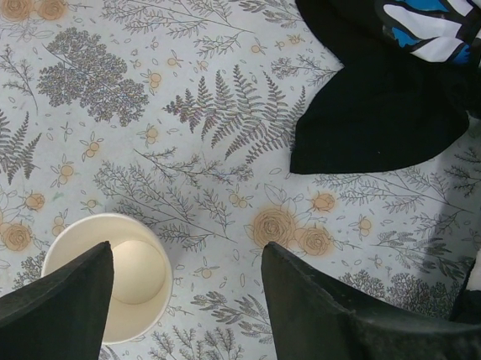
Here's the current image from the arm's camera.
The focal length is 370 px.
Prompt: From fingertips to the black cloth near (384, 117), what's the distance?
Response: 0.294 m

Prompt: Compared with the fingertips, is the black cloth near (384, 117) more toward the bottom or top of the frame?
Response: top

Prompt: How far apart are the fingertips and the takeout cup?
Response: 0.137 m

